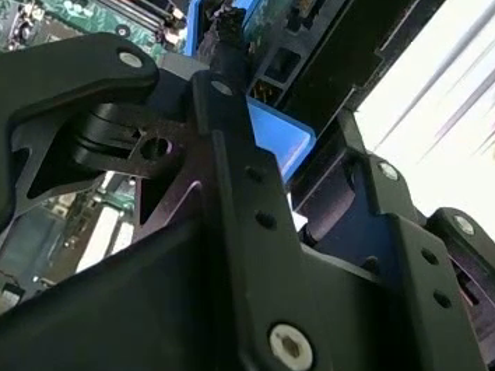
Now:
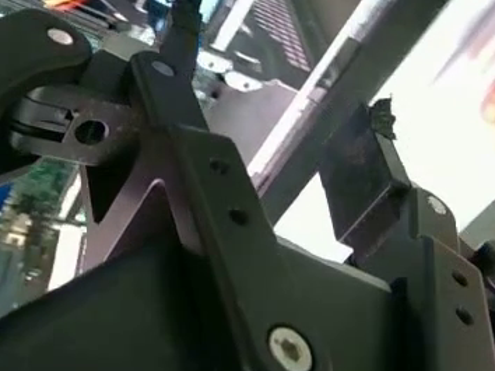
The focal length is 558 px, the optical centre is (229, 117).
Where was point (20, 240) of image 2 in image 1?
[64, 212]
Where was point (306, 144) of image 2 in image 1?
hidden
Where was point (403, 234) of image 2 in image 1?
on the gripper
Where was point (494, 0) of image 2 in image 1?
out of view
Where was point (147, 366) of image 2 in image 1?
on the gripper
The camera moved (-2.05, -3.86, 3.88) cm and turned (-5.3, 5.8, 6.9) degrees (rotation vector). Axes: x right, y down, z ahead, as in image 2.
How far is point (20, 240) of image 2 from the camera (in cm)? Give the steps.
Same point in image 1: (64, 212)
Lens distortion: small
With the camera's turn undone = (64, 212) rotated by (5.3, -5.8, -6.9) degrees = (13, 185)
Parallax in y = 185 - 240 = -55 px
Pixels from centre = 185 - 117 = 68 px
Depth = (focal length * move down - pixels from centre * move ahead) / parallax = (558 * (-3.86) - 68 * 3.88) / (-55) = (-2153.88 - 263.84) / (-55) = -2417.72 / (-55) = 44.0 cm
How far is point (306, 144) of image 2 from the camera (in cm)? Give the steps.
Same point in image 1: hidden, so can't triangulate
Estimated depth ~ 24.1 cm
